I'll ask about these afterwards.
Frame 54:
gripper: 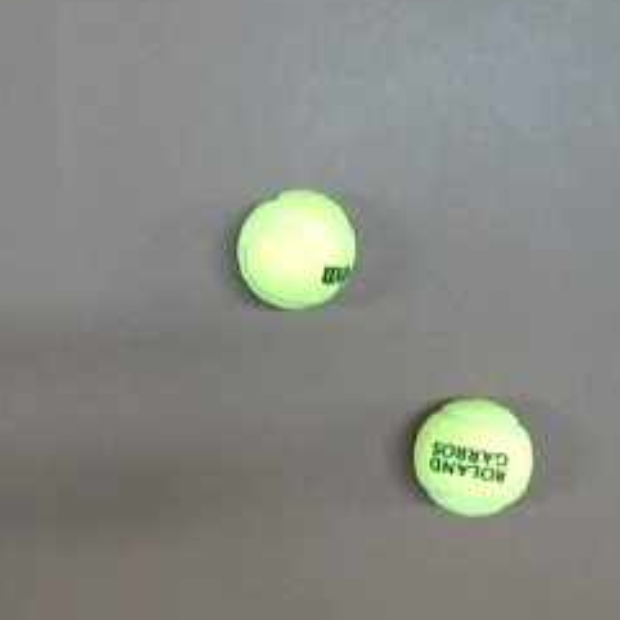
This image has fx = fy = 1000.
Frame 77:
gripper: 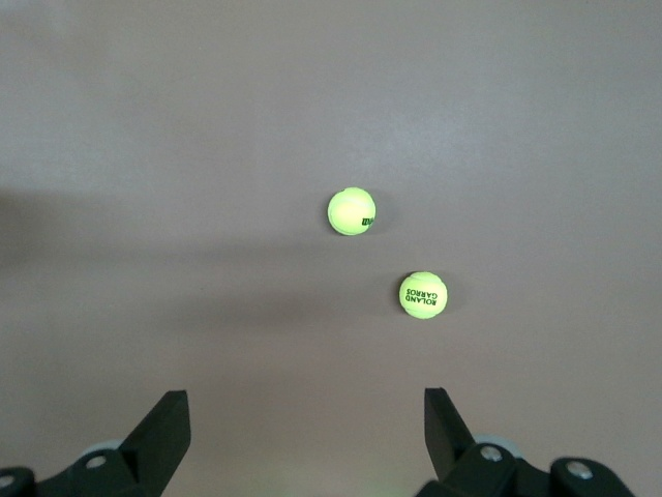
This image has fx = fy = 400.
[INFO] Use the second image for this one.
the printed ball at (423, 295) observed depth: 22.1 inches.
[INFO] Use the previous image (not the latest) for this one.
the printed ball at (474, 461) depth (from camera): 22.2 inches.
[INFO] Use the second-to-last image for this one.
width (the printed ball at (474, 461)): 2.7 inches.
